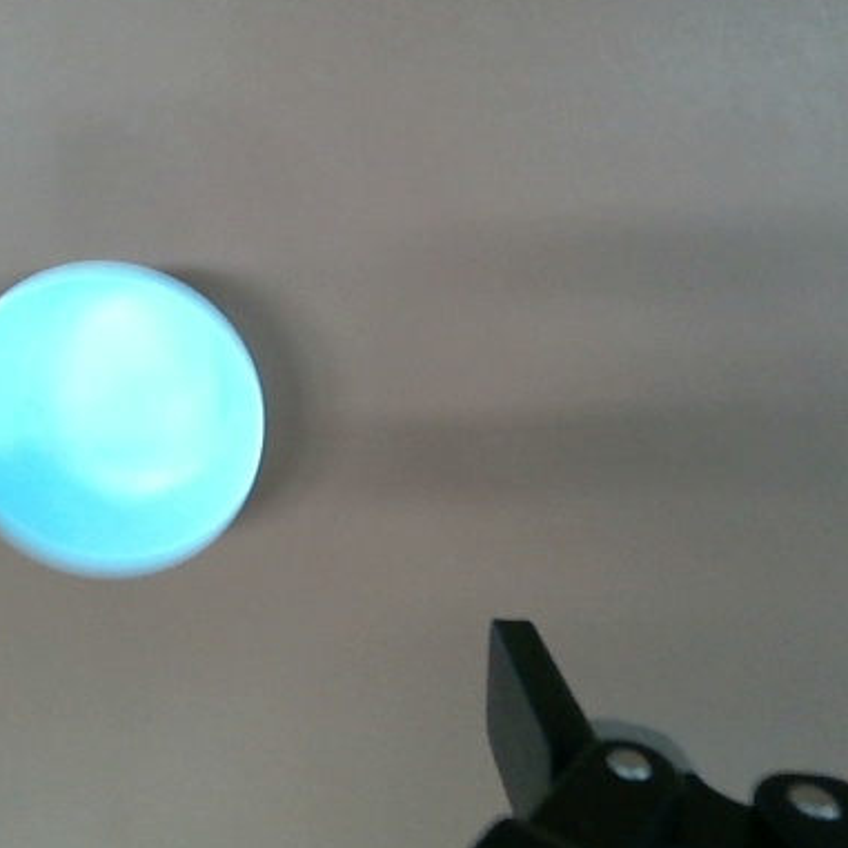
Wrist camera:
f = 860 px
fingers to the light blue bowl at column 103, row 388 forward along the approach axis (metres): 0.198
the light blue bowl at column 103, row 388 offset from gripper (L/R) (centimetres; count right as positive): -7.1
